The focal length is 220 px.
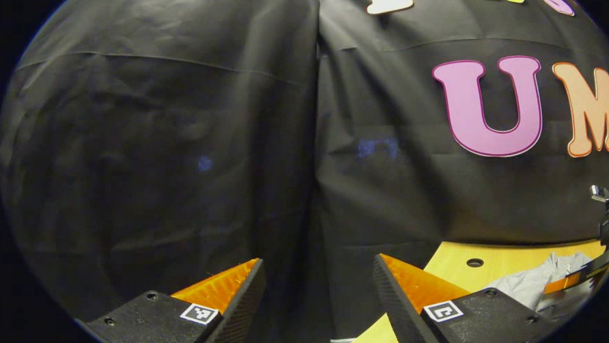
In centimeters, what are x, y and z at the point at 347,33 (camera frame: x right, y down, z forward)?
(14.8, -55.9, 62.7)

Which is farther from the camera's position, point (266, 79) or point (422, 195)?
point (422, 195)

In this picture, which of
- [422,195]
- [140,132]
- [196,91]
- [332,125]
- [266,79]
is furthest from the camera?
[332,125]

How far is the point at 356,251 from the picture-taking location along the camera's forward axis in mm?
669

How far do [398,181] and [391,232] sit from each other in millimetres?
189

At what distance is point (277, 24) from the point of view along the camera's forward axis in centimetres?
49.6

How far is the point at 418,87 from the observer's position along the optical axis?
1.766 ft

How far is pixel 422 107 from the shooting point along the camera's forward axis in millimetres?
542

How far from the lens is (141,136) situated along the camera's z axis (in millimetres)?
272

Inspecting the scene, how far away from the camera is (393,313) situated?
8.7cm

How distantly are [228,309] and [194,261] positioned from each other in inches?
12.47

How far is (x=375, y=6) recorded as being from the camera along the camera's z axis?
0.556m

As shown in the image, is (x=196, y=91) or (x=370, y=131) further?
(x=370, y=131)

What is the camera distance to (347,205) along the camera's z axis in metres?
0.678

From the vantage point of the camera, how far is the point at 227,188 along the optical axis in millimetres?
399

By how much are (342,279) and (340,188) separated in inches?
15.35

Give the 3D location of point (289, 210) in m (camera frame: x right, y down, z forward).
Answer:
(-0.040, 0.115, 0.554)

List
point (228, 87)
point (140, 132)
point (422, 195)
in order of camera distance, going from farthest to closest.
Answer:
1. point (422, 195)
2. point (228, 87)
3. point (140, 132)

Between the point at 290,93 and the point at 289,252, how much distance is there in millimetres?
483

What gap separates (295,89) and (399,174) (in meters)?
0.418

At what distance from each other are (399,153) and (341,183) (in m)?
0.212

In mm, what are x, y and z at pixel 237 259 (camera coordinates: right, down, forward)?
(-138, 206, 401)

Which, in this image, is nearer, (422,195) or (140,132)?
(140,132)
